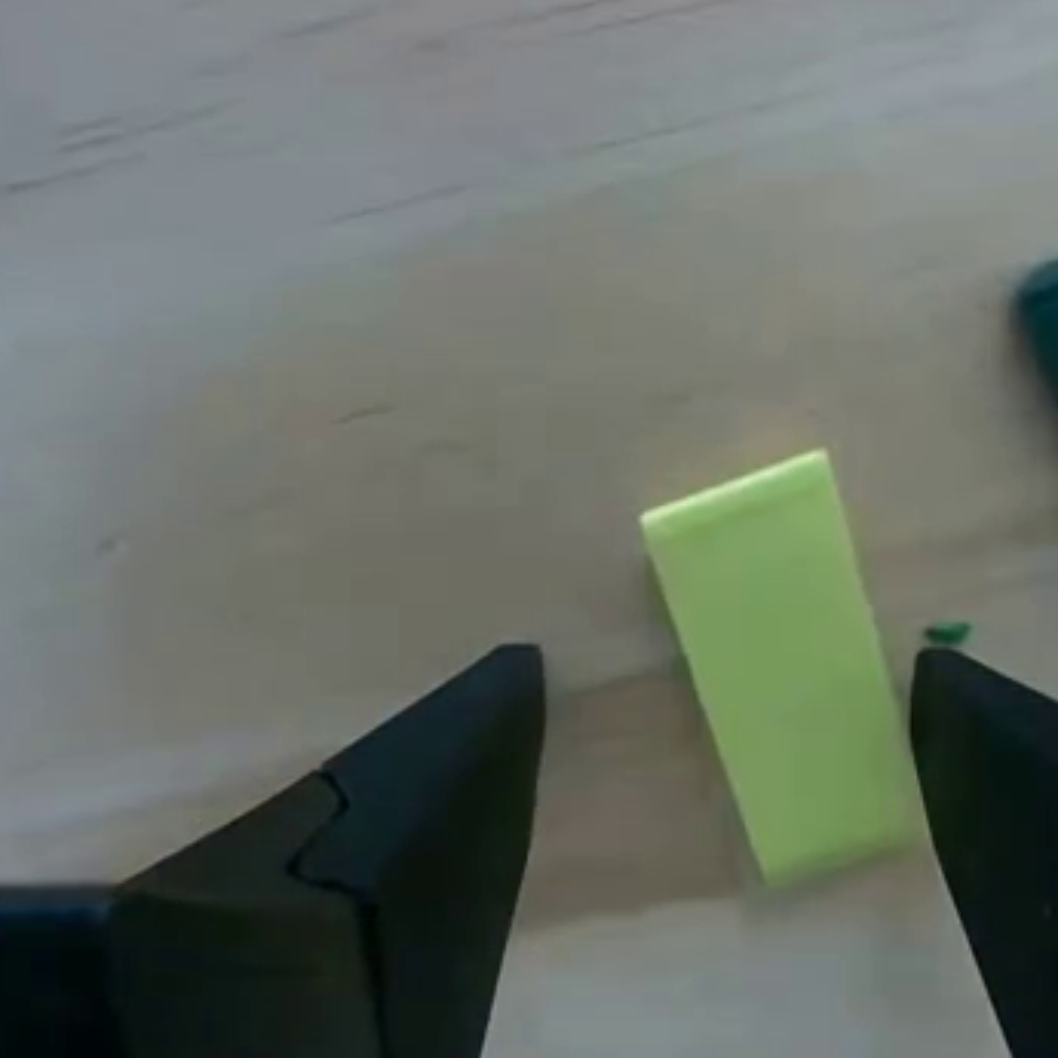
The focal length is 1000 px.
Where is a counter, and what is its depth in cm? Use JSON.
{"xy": [127, 335], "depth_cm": 9.1}
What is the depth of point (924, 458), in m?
0.098
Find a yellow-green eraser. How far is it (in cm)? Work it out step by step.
Pixel: (789, 670)
Endpoints: (701, 702), (878, 641)
Apparent size = √((878 - 701)² + (702 - 641)²) = 187 px
Real size ≈ 1.9 cm
Distance from the camera = focal length · real size / apparent size = 1000 · 1.9 / 187 = 10.2 cm
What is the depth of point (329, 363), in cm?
9.2
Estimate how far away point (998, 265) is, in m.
0.093
